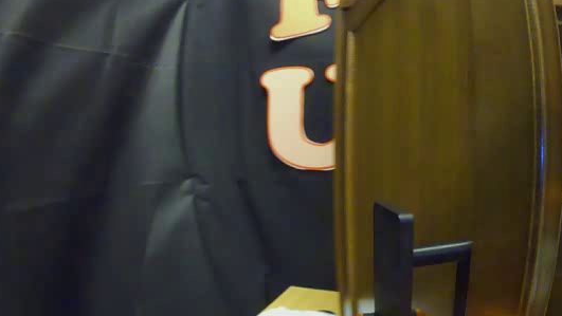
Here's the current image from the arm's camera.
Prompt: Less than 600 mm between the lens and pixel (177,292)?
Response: No.

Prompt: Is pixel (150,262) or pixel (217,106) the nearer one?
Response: Pixel (150,262).

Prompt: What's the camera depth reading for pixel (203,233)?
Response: 1006 mm.

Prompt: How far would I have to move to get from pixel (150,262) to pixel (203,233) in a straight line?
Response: 200 mm.

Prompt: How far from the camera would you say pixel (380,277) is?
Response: 116 mm.

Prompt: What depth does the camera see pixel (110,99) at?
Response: 814 mm.

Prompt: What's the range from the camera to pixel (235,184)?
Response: 1048 mm.

